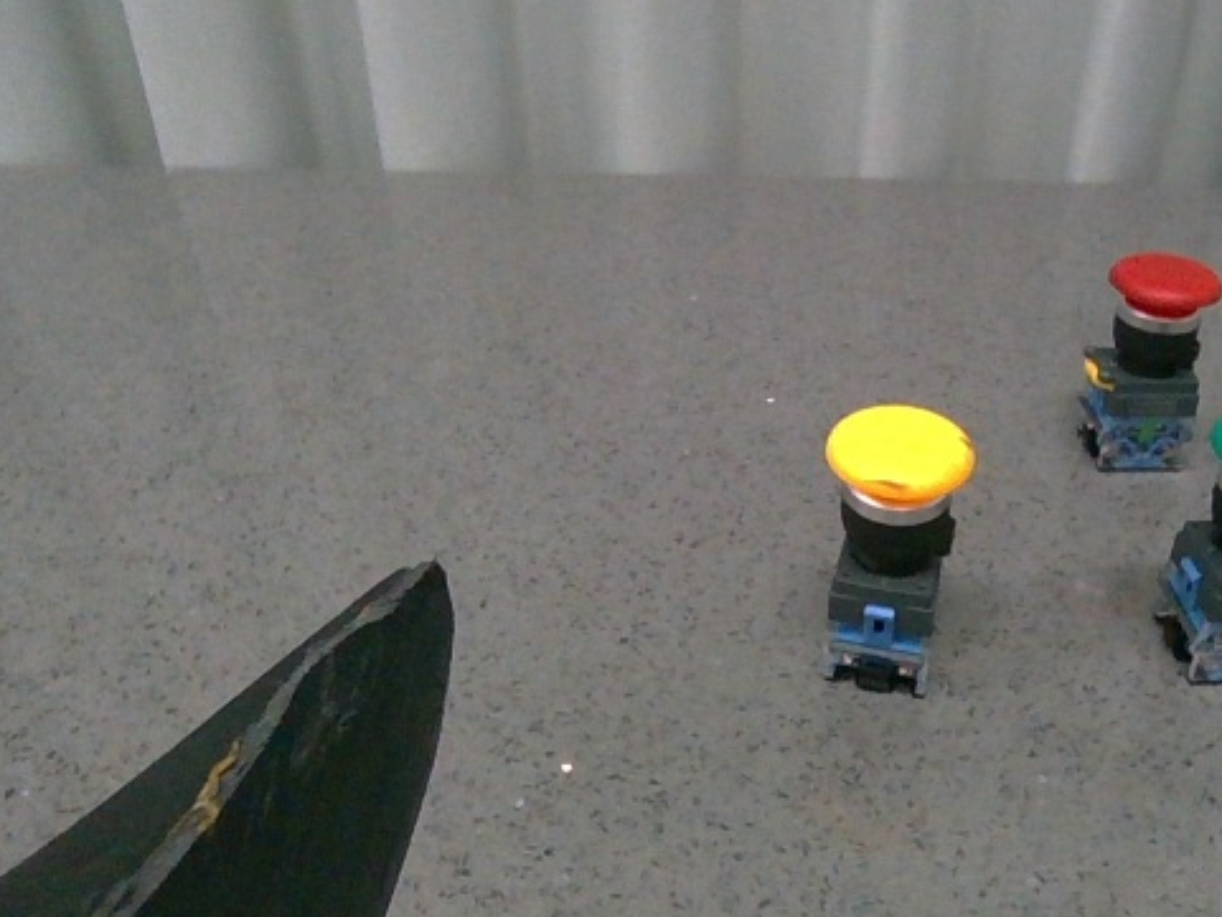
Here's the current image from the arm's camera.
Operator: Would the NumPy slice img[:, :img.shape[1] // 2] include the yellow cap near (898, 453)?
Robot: no
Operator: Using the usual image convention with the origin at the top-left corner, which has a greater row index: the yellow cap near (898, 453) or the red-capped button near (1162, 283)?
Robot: the yellow cap
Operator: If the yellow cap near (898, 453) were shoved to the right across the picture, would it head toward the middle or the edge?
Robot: the edge
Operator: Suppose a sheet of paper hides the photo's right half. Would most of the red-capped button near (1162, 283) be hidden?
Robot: yes
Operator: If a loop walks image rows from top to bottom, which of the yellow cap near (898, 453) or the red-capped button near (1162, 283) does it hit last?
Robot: the yellow cap
